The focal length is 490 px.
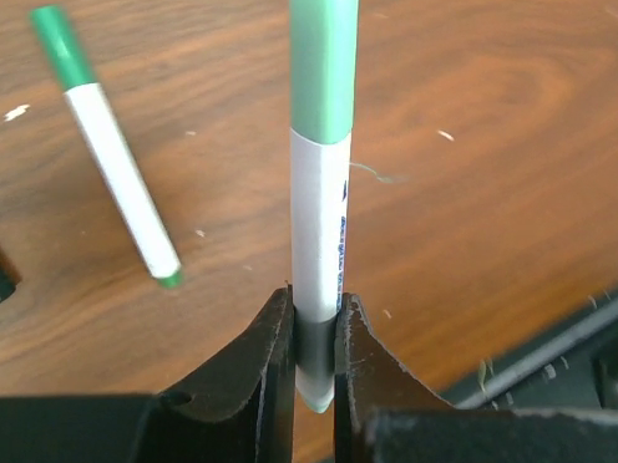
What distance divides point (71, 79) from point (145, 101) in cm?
3.0

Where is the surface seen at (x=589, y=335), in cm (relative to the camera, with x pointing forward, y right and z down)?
(37.4, 22.6, 8.4)

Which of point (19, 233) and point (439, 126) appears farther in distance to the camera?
point (439, 126)

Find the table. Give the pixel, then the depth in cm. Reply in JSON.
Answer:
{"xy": [537, 108], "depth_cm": 30.6}

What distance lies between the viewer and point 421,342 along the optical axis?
0.993ft

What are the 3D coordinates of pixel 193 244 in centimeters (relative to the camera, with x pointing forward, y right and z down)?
(23.6, -5.4, 0.6)

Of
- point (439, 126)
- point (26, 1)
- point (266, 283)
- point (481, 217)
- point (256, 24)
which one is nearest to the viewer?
point (26, 1)

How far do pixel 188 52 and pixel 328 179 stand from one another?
0.148 metres

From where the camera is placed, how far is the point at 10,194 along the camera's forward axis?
203 mm

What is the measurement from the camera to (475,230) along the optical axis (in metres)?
0.304

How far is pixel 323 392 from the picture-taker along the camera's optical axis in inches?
5.38

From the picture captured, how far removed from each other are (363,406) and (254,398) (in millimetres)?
17

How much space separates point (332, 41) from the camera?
8.4 centimetres

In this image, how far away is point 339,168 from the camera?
0.100 meters

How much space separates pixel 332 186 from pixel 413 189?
0.186 metres

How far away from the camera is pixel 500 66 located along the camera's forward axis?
28.8 centimetres

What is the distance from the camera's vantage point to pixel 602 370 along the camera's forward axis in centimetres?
37.2

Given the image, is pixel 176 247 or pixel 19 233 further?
pixel 176 247
